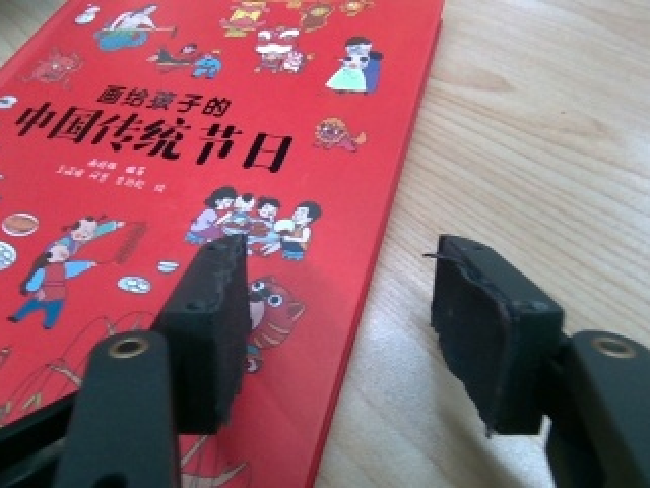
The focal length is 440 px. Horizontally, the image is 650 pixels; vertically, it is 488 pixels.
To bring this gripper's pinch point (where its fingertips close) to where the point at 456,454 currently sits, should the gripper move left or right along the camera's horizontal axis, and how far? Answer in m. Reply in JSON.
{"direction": "right", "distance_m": 0.025}

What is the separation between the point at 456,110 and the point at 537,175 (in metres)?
0.037

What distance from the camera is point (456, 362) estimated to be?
0.280 feet

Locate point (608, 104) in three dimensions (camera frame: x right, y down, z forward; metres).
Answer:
(0.094, -0.046, 0.149)

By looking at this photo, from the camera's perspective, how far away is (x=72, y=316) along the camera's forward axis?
11.4cm

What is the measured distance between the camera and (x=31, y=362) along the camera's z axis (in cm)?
10.8

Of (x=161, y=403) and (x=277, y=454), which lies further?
(x=277, y=454)

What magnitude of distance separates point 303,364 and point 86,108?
0.128 metres

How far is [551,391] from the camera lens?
6.6cm

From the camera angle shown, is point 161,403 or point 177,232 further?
point 177,232

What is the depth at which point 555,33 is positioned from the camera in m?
0.171

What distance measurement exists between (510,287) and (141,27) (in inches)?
7.36

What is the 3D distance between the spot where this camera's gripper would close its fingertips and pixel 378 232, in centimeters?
1.7

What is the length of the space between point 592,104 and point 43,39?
0.731 ft

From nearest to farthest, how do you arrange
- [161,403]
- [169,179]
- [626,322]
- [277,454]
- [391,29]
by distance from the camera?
1. [161,403]
2. [277,454]
3. [626,322]
4. [169,179]
5. [391,29]

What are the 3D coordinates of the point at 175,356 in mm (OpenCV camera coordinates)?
(-23, 18, 68)

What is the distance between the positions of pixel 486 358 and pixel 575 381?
0.58 inches

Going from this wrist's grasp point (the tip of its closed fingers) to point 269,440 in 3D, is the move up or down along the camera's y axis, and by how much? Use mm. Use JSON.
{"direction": "down", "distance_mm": 34}

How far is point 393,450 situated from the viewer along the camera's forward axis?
101 mm

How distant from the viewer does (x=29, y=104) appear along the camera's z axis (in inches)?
6.53

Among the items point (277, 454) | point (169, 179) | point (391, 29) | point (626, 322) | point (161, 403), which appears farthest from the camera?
point (391, 29)

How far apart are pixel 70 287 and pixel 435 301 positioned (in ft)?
0.319

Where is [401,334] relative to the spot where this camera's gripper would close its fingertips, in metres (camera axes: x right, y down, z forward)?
(0.016, 0.017, 0.003)

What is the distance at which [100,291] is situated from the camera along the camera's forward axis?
117mm

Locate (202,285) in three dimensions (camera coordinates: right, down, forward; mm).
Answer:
(-21, 7, 73)

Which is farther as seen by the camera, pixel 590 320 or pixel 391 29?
pixel 391 29

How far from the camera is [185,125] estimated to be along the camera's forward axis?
5.86 inches
